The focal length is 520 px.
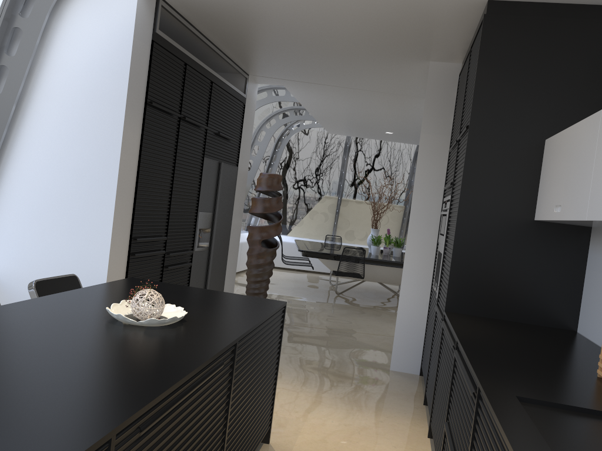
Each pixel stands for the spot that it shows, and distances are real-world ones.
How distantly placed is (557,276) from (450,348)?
94 cm

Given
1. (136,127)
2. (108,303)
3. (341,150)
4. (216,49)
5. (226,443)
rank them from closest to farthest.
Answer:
1. (226,443)
2. (108,303)
3. (136,127)
4. (216,49)
5. (341,150)

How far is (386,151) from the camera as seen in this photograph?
1136 centimetres

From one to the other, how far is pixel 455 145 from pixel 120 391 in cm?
354

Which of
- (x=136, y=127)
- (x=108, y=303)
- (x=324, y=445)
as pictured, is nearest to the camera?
(x=108, y=303)

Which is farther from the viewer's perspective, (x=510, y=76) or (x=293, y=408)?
(x=293, y=408)

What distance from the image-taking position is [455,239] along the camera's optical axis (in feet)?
11.2

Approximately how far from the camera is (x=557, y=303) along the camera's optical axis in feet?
10.9

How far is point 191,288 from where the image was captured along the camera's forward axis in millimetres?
3133

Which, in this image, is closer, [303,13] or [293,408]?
[293,408]

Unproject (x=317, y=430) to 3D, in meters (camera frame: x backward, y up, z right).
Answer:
(-3.38, -1.33, 0.10)

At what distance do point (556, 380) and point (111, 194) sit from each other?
3.06 m

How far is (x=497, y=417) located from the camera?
160 centimetres

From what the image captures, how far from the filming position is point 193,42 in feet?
16.8

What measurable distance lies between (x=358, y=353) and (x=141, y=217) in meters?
2.60

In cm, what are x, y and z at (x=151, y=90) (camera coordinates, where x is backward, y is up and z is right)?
(-407, 105, -116)

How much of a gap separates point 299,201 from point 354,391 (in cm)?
781

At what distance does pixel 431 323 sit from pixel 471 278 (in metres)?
1.11

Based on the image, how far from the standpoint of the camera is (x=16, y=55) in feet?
12.6

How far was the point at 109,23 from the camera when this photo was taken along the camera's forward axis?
3774 mm

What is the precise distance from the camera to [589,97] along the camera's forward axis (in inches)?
128

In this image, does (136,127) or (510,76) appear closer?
(510,76)

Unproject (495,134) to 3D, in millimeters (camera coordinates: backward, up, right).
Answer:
(-3362, 586, 1257)
